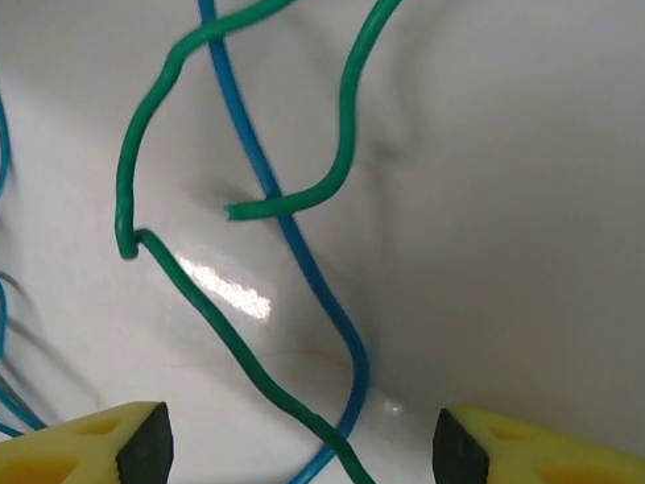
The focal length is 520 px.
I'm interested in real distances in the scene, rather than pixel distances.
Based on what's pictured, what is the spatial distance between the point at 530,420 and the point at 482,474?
28 mm

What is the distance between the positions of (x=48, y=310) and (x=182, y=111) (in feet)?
0.214

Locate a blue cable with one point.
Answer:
[300,249]

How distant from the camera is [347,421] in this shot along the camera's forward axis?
0.351ft

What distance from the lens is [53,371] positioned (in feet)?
0.436

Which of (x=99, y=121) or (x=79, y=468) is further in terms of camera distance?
(x=99, y=121)

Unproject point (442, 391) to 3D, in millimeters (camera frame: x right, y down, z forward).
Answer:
(23, 29, 101)

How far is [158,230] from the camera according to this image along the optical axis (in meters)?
0.115

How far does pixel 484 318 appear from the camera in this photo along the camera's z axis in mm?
96

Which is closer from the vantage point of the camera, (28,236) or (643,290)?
(643,290)

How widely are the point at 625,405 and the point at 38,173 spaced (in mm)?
134

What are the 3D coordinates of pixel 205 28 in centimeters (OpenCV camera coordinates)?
(-2.3, -4.2, 10.2)

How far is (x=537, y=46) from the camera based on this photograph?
86 mm

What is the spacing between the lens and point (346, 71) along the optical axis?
0.096m

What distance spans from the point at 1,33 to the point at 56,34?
17mm

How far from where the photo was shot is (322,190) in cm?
9.9

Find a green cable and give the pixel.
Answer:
(124, 210)

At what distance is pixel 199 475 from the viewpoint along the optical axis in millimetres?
123

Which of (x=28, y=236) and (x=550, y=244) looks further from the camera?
(x=28, y=236)
